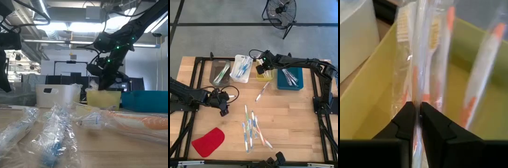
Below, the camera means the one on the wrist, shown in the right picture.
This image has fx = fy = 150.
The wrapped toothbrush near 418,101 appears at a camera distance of 4.4 inches.
